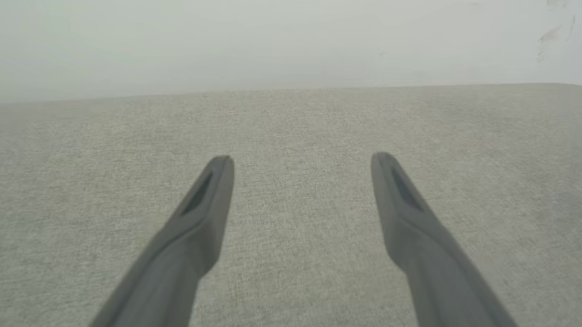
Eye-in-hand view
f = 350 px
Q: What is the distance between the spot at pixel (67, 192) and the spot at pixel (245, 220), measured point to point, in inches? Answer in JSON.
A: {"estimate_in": 4.8}
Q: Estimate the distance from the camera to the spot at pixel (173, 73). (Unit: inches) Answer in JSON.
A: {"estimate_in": 21.1}
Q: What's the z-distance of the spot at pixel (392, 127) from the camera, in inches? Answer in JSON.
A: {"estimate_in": 13.2}
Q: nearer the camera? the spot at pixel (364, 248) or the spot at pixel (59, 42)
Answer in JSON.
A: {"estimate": "spot at pixel (364, 248)"}
